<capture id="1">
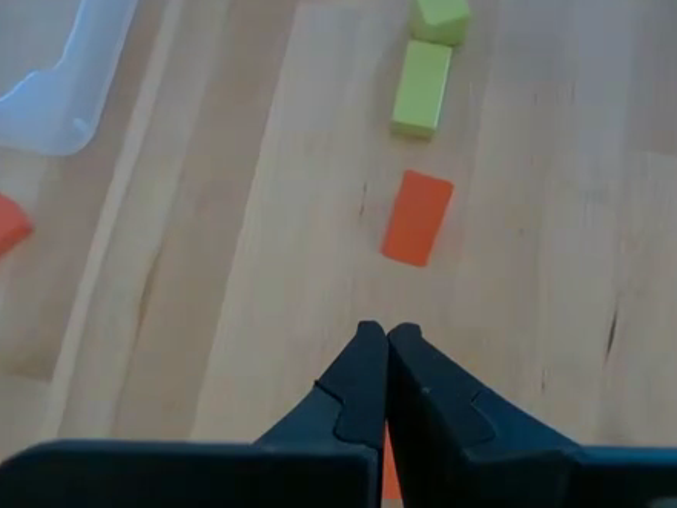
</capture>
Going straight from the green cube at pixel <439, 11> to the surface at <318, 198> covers 149 millimeters.
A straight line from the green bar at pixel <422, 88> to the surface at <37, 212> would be 272 millimeters long.
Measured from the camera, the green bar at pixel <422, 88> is 334 millimeters away.
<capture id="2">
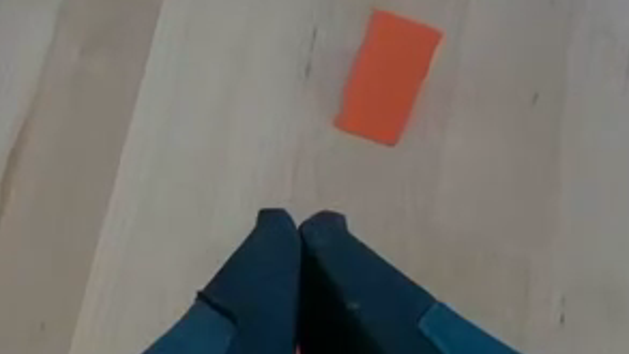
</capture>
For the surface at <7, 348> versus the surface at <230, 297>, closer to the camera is the surface at <230, 297>.
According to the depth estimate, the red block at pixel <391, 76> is 310 millimeters from the camera.
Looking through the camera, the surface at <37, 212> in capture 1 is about 333 millimeters away.
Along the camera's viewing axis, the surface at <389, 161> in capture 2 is 318 millimeters out.
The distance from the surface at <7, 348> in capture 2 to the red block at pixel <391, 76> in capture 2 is 207 millimeters.
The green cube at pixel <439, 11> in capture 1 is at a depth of 332 millimeters.
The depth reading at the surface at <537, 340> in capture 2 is 309 millimeters.
